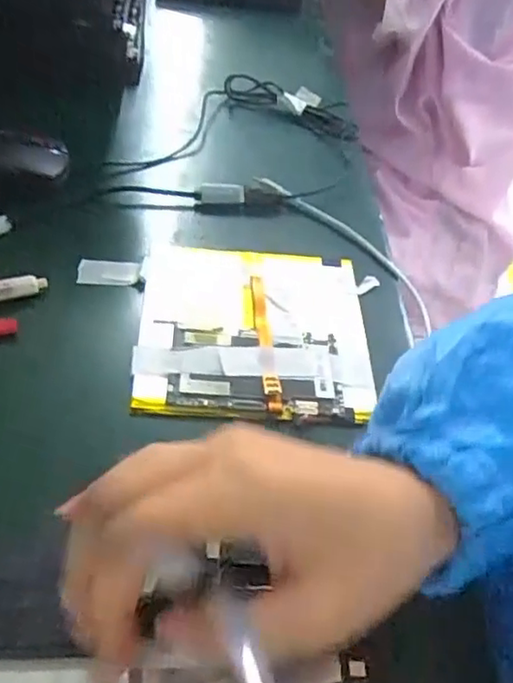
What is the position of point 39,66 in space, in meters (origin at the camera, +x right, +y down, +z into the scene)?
(-0.163, -0.207, 0.474)

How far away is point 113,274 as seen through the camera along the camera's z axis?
38.0 cm

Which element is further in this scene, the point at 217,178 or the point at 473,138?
the point at 473,138

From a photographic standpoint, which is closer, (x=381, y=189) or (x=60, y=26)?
(x=60, y=26)

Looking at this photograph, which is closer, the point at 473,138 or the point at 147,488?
the point at 147,488

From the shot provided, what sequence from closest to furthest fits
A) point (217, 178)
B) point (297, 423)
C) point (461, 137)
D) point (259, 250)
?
point (297, 423) → point (259, 250) → point (217, 178) → point (461, 137)

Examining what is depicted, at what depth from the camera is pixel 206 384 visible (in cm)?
33.0

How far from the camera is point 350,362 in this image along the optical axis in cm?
35.7

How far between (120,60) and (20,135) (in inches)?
5.49

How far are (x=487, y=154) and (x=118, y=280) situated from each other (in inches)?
18.64

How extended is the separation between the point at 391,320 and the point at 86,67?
1.025 feet

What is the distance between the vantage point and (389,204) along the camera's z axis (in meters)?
0.815

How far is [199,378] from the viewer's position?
1.090 feet

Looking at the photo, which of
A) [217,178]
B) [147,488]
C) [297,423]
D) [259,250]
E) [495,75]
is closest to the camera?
[147,488]

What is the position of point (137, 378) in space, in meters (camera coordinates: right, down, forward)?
(-0.062, 0.019, 0.330)

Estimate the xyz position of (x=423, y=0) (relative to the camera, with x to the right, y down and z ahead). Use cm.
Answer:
(16.5, -33.7, 62.8)

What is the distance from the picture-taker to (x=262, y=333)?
358 mm

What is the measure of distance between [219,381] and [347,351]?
3.08 inches

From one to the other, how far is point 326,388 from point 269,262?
0.337 feet

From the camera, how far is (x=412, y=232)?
2.708ft

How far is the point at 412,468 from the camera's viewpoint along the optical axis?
217 millimetres

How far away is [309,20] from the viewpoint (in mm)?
694

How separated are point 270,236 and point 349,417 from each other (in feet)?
0.482
